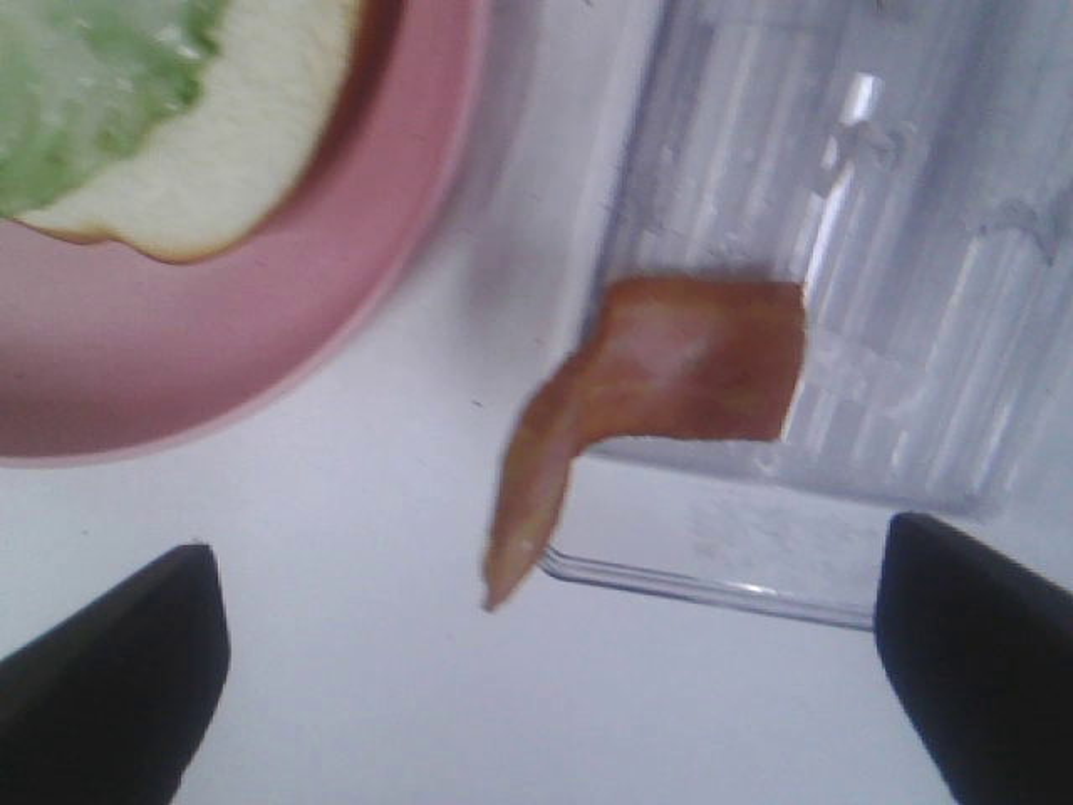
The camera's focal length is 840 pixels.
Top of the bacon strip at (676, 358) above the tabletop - 8 centimeters
